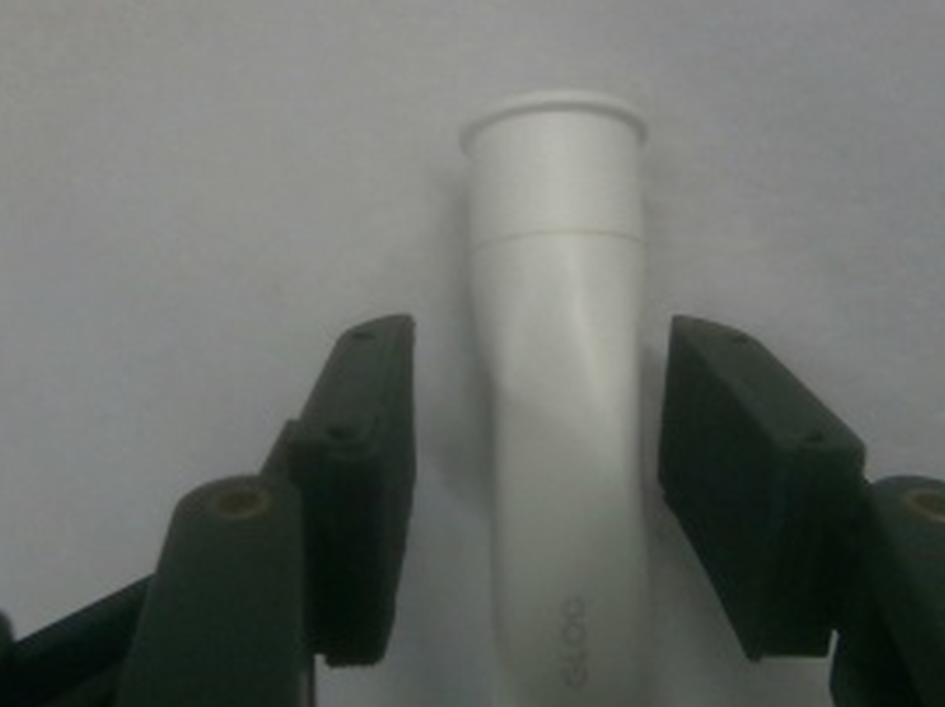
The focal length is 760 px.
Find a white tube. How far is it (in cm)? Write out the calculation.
Position in the image: (551, 148)
Edge pixels: (495, 417), (635, 415)
Apparent size = sqrt((635 - 495)^2 + (417 - 415)^2) = 140 px
True size ≈ 1.8 cm
Depth = focal length * true size / apparent size = 760 * 1.8 / 140 = 9.8 cm
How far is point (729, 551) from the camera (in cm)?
7.7
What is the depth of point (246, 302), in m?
0.125
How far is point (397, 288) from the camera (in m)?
0.123
